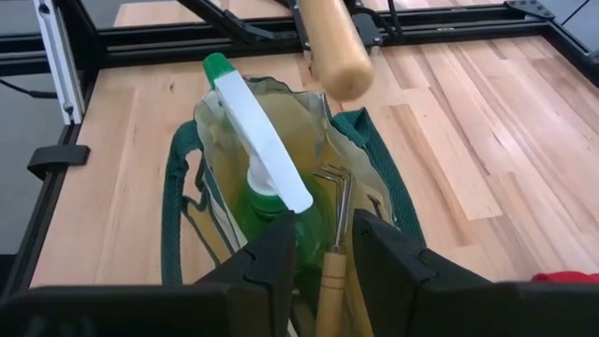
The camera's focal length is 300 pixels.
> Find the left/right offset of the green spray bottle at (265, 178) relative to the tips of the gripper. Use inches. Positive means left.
1.0
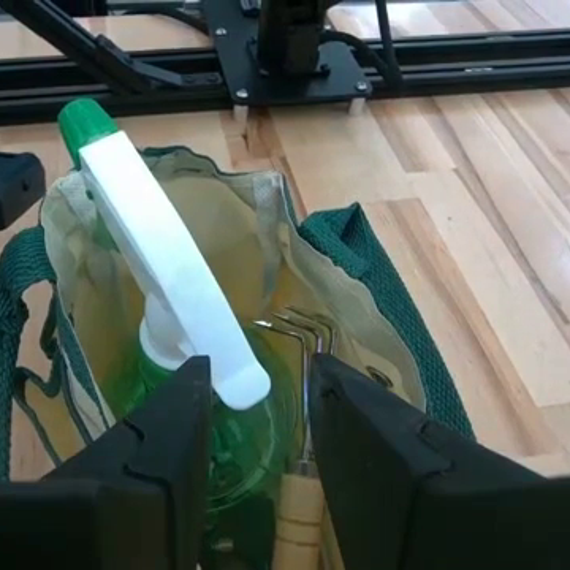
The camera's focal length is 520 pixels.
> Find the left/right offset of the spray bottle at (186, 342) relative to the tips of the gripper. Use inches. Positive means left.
0.7
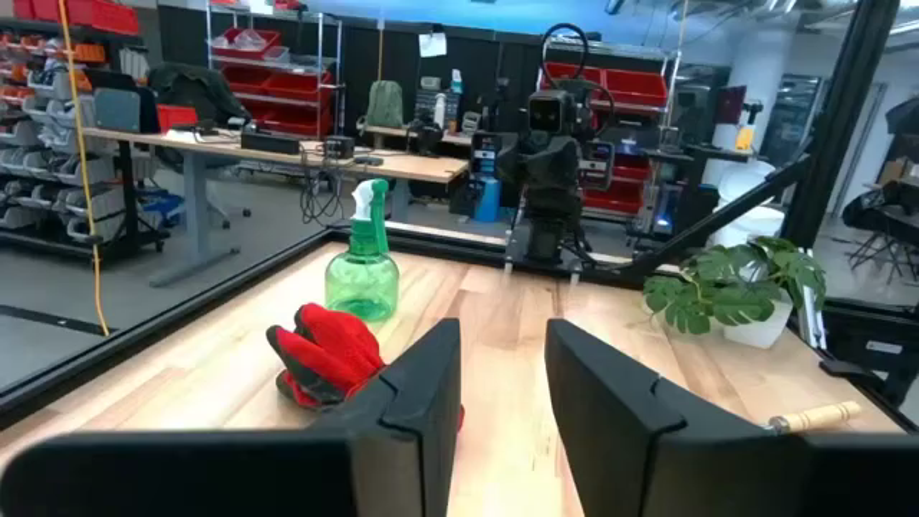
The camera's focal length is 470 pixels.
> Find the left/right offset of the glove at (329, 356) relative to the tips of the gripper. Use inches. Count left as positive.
4.5
